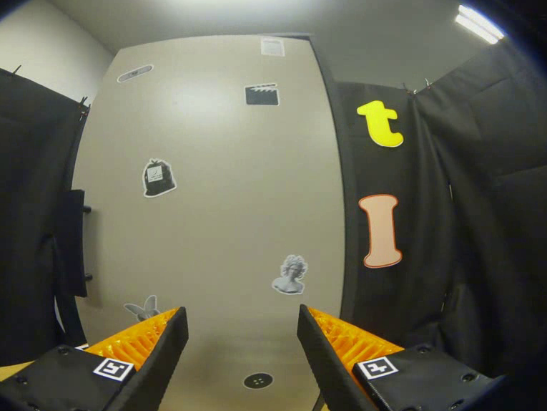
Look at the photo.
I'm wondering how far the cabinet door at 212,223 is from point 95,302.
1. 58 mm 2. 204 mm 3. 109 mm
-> 2
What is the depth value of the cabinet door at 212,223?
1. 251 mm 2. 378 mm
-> 1
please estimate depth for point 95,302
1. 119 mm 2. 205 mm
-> 2
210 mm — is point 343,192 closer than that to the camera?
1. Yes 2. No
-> 2
